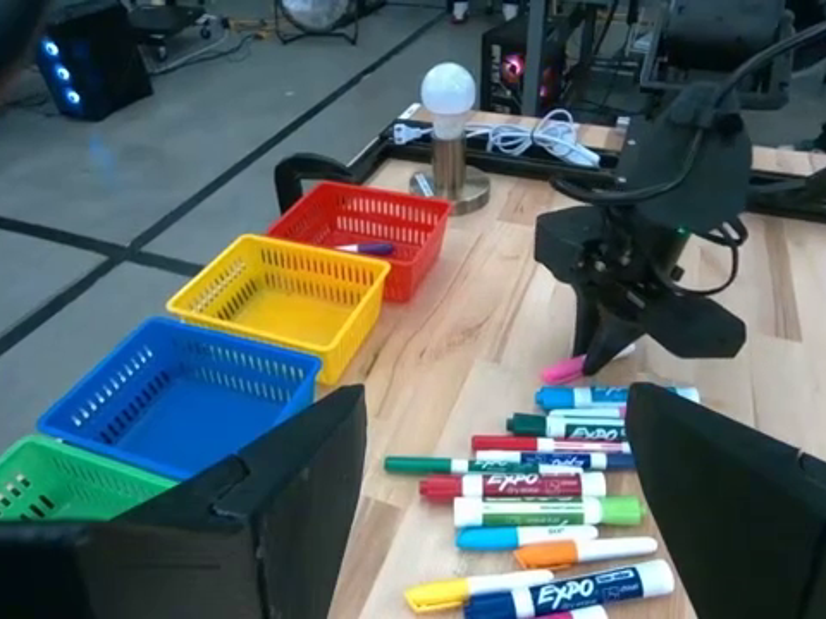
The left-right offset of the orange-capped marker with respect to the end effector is 5.1 cm right.
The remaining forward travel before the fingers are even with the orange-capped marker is 16.8 cm.
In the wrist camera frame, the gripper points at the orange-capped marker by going down.
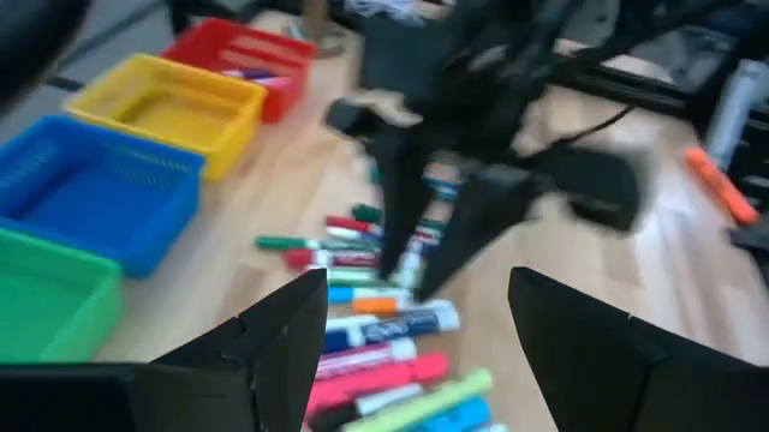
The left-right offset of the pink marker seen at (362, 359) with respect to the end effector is 2.9 cm left.
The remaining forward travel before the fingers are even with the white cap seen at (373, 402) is 12.2 cm.
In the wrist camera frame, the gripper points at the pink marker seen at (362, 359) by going down.
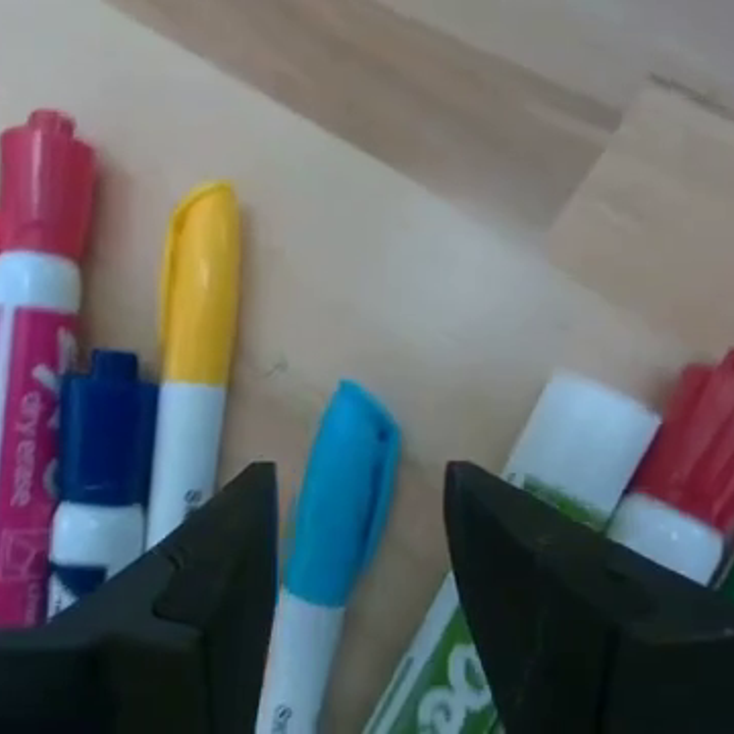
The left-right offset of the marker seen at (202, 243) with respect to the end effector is 2.8 cm left.
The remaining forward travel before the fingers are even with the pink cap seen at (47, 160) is 3.5 cm.
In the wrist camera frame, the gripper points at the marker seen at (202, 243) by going up.
